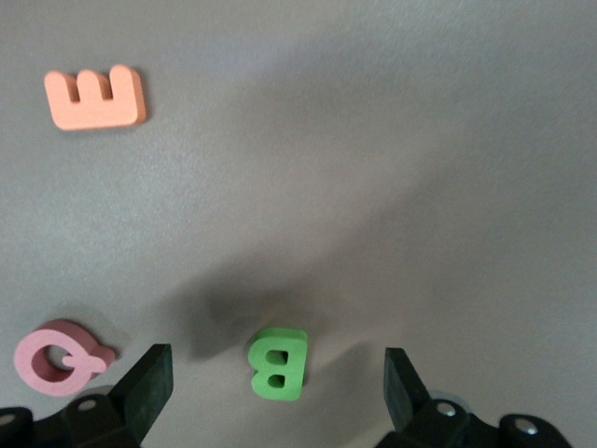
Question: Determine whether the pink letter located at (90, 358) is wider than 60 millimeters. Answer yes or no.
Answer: no

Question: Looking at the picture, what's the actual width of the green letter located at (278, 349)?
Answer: ~24 millimeters

